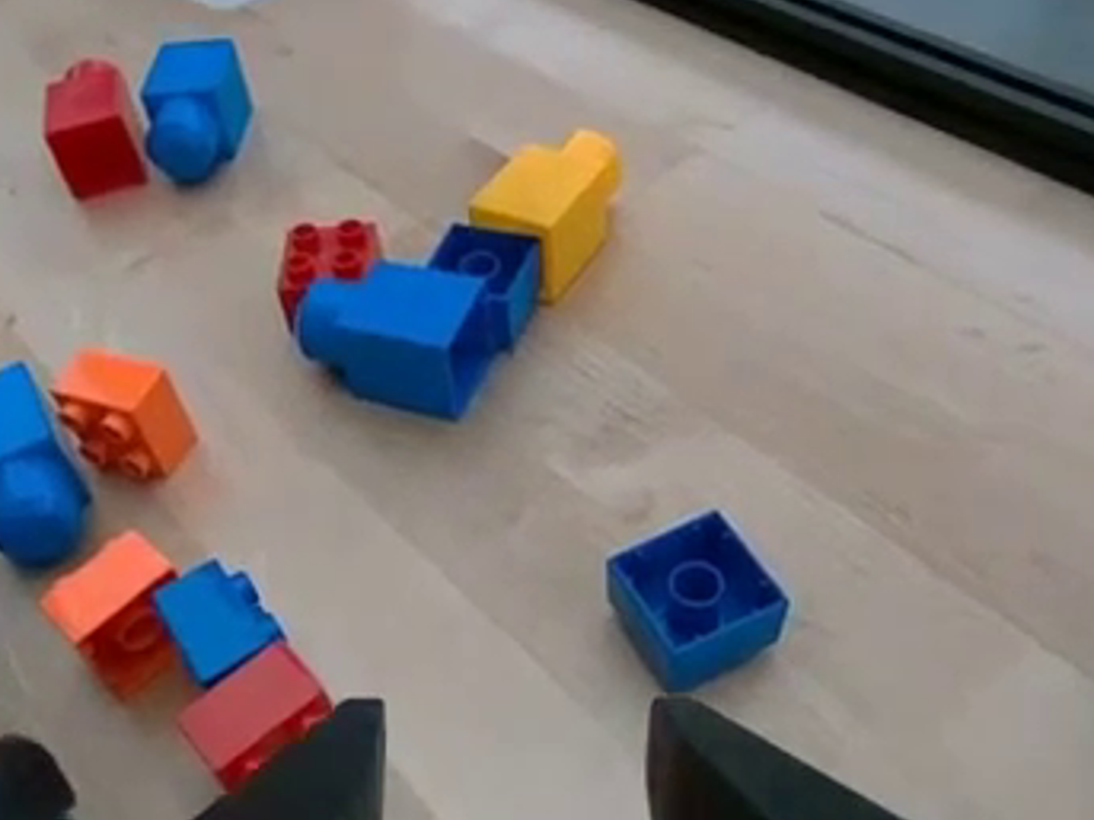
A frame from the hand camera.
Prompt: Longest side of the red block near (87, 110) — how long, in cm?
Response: ~5.5 centimetres

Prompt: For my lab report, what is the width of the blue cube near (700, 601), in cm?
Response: ~3.6 centimetres

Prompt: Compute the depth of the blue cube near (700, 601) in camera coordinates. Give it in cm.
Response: ~24.9 centimetres

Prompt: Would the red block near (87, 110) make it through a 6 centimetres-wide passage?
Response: Yes

